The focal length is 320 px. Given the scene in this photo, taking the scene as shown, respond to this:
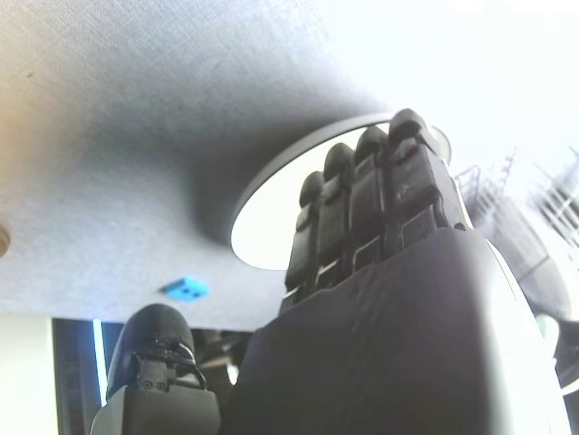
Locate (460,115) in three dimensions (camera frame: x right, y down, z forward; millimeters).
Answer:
(138, -83, 253)

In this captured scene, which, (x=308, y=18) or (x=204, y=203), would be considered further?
(x=204, y=203)

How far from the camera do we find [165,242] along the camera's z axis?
0.26 metres

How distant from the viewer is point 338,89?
194 mm

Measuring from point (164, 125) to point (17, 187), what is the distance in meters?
0.08

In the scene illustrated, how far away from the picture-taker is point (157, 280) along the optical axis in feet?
1.00

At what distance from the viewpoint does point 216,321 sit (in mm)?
465

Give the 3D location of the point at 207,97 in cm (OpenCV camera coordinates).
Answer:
(-4.1, -6.0, 17.0)

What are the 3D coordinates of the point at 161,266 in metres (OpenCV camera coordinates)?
(-0.111, 0.043, 0.287)

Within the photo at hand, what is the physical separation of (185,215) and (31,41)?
133 millimetres

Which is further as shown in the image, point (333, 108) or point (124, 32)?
point (333, 108)

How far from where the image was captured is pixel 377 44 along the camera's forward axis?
0.588 ft

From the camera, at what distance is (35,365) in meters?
0.46

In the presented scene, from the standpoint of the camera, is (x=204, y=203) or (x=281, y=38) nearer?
(x=281, y=38)

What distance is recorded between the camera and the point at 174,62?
0.492 ft

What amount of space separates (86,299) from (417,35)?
320mm

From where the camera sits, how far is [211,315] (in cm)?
43.7

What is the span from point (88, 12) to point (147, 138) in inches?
2.46

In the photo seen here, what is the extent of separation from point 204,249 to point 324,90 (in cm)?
16.9

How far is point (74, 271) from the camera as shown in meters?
0.25

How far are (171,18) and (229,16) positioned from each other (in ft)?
0.08
